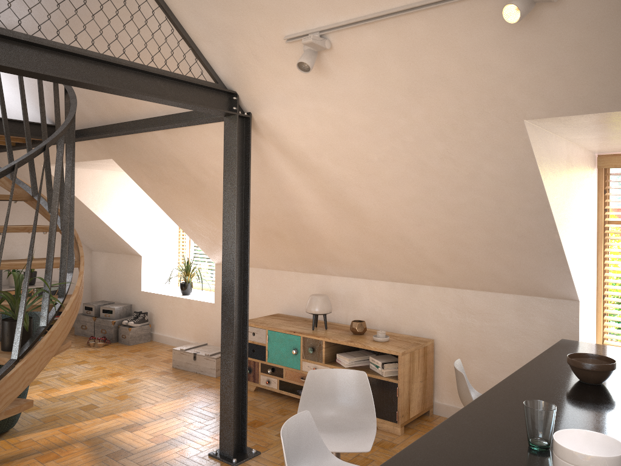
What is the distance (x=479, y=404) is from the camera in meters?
2.19

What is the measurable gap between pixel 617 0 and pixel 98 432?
426cm

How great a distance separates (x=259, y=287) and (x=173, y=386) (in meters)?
1.33

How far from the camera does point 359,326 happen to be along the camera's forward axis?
4.65 metres

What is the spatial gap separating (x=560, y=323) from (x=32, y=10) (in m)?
4.47

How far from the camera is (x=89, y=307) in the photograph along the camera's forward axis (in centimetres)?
734

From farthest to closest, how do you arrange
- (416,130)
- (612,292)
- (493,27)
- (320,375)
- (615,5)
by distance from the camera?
(612,292), (416,130), (320,375), (493,27), (615,5)

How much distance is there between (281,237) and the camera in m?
5.06

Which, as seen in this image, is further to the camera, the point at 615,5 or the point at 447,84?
the point at 447,84

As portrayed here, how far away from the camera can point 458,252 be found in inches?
159

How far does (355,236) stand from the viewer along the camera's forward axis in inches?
176

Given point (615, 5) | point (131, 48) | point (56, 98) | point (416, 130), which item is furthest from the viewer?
point (56, 98)

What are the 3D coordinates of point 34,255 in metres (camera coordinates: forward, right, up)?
(7.33, -3.76, -0.61)

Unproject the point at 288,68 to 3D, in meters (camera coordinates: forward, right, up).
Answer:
(3.25, -0.13, 0.86)

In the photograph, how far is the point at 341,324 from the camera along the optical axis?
5116mm

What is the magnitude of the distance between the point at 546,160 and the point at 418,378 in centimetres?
208

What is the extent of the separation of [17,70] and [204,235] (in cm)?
335

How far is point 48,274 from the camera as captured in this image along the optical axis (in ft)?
10.2

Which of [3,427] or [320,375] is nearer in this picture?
[320,375]

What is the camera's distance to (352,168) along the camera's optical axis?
12.4 feet

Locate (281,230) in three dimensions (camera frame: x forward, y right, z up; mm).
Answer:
(4954, -271, -191)

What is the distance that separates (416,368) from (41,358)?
2732mm

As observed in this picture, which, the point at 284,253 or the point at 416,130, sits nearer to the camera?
the point at 416,130
